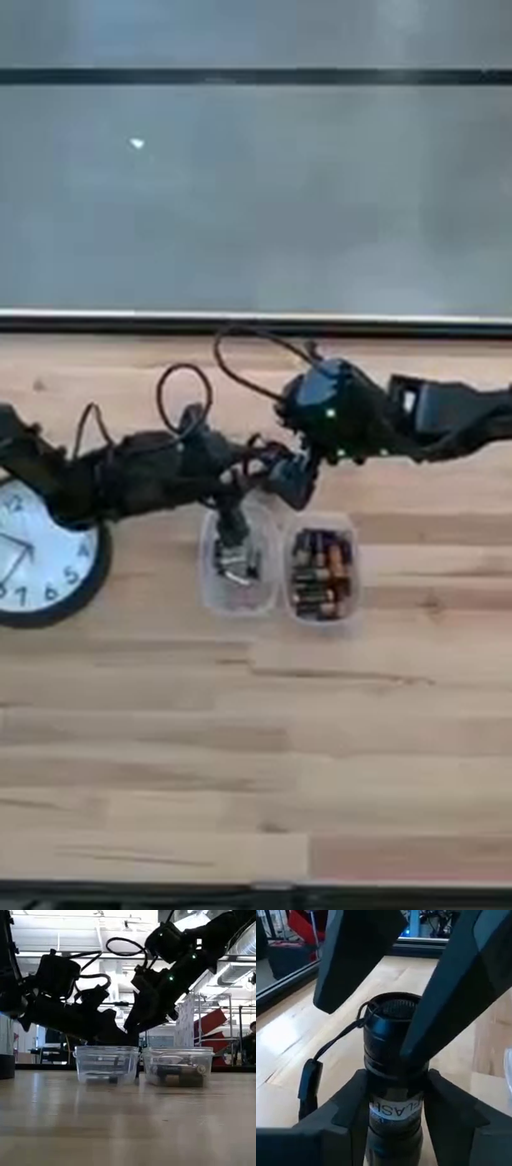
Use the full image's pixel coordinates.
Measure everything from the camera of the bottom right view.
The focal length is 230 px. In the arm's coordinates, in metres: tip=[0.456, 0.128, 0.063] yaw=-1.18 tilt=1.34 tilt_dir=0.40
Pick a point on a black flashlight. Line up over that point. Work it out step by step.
Black flashlight: at (394, 1052)
Where the gripper would land: (396, 1080)
Gap right in the image ≈ -0.001 m
Gap up in the image ≈ -0.011 m (measured in the arm's xy plane; from this camera angle, the point appears above the landing spot)
Image right, in the arm's axes = (cos(yaw), sin(yaw)) = (cos(-1.18), sin(-1.18)) = (0.381, -0.925)
Image up, in the arm's axes = (-sin(yaw), cos(yaw)) = (0.925, 0.381)
Move = gap right × image right + gap up × image up = -0.001 × (0.381, -0.925) + (-0.011) × (0.925, 0.381) = (-0.011, -0.003) m
Goal = tip + move = (0.456, 0.128) + (-0.011, -0.003) = (0.445, 0.125) m
Length of the move = √((-0.011)² + (-0.003)²) = 0.011 m
Lined up before the move (within 0.02 m)? 0.011 < 0.02, so yes
